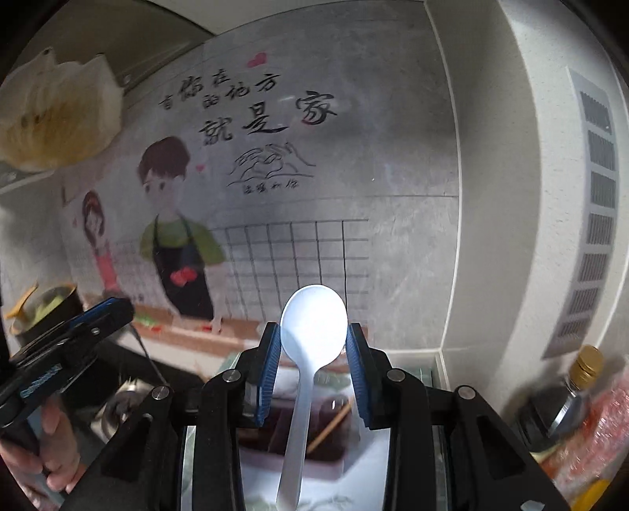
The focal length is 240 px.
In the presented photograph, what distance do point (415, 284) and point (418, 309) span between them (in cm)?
5.0

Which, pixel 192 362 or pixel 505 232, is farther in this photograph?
pixel 192 362

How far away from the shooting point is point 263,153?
0.34 metres

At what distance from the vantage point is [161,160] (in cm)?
38.3

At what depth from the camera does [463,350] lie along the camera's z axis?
294 mm

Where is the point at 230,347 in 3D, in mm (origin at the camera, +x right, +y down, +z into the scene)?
(-194, 187, 516)

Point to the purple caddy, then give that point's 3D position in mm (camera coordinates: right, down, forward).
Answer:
(275, 444), at (-48, 225, 244)

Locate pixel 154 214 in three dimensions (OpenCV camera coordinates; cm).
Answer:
(-34.8, -11.5, 43.7)

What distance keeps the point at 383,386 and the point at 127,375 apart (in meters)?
0.66

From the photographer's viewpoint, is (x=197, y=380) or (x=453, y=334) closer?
(x=453, y=334)

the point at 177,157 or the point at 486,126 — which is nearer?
the point at 486,126

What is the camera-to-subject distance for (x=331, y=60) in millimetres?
261

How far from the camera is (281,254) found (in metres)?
0.41

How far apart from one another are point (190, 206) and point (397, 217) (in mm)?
369

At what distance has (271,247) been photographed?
15.91 inches

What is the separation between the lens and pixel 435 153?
0.29 m

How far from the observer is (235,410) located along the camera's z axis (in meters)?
0.06

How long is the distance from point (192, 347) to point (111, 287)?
39.2 centimetres
